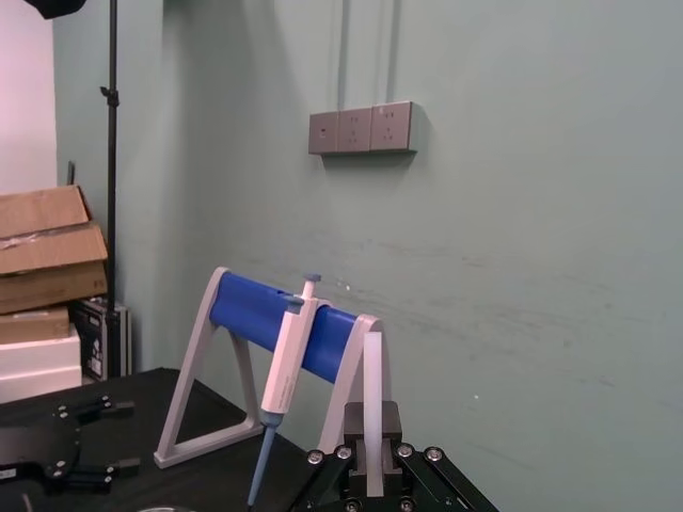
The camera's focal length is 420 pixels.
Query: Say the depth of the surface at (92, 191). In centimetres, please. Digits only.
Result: 193.8
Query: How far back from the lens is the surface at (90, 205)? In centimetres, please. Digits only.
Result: 196.7
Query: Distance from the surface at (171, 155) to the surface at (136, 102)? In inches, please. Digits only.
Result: 13.3
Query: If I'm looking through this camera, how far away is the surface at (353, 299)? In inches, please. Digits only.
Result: 35.3
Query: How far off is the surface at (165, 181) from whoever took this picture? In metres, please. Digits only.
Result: 1.410
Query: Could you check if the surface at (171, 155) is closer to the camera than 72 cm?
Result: Nope
